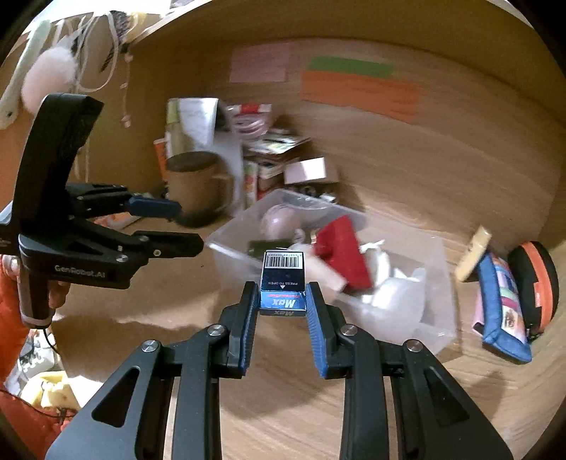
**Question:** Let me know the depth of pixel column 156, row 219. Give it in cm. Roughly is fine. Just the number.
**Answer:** 38

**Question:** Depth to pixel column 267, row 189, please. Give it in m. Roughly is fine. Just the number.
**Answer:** 0.37

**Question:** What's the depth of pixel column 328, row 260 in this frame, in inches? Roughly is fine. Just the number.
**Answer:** 10

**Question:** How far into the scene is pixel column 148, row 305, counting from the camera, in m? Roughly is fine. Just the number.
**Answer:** 0.22

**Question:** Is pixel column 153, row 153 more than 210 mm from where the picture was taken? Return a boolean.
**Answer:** true

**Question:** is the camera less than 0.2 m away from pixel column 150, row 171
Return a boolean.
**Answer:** false

